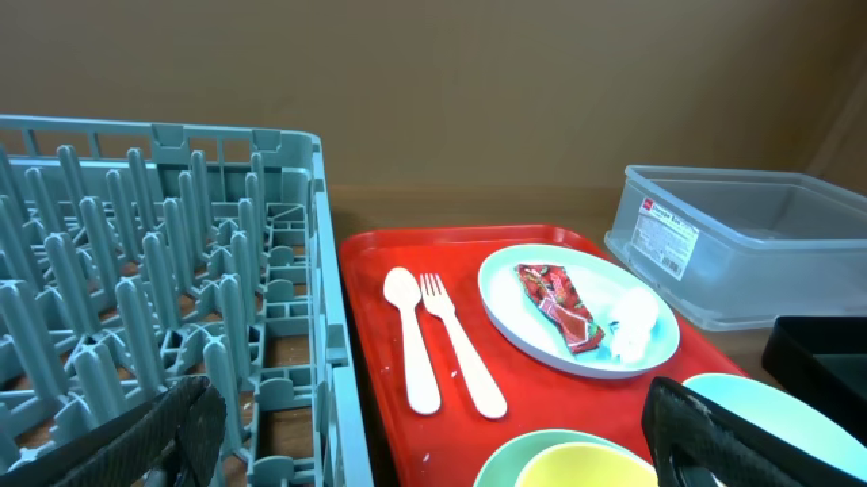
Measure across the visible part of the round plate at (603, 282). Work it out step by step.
Actual size ≈ 18.0 cm
Edge pixels: (479, 276), (675, 350)
Size in the image = √((675 - 479)² + (350 - 276)²) = 210 px
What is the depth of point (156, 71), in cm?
48.3
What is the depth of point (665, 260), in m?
0.457
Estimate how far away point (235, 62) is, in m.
0.499
